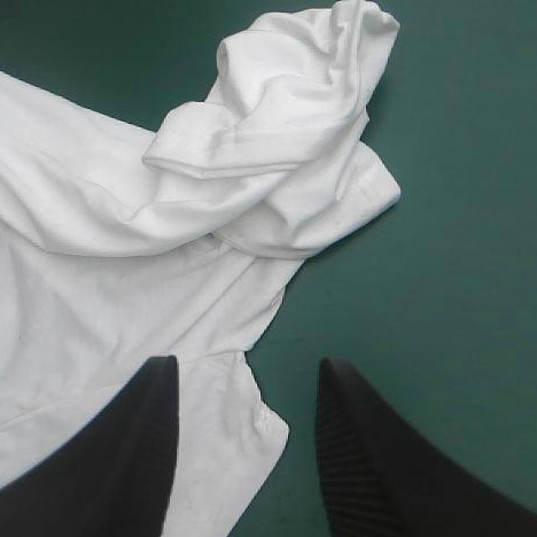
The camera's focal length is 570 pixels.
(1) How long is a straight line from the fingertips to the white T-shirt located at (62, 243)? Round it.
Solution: About 0.33 m
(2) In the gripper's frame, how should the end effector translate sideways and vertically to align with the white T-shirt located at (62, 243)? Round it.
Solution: 0.13 m to the left, 0.07 m down
